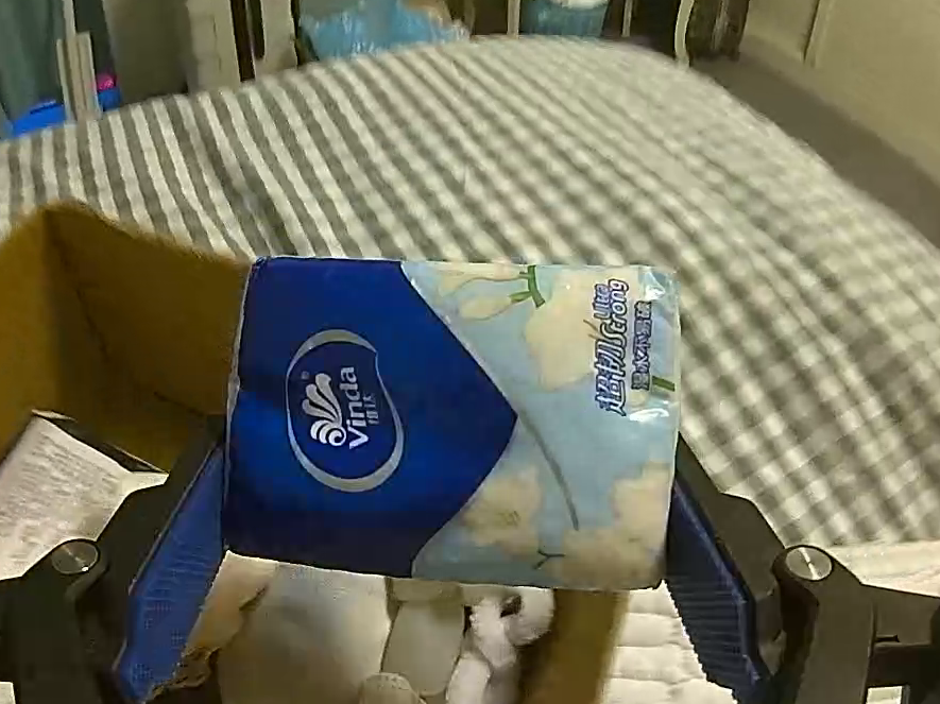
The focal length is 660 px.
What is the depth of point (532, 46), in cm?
55.1
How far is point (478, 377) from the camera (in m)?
0.097
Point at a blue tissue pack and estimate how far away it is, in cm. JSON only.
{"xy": [463, 422], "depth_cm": 9.6}
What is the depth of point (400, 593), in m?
0.171
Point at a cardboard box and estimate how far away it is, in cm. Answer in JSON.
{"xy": [91, 321], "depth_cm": 23.5}
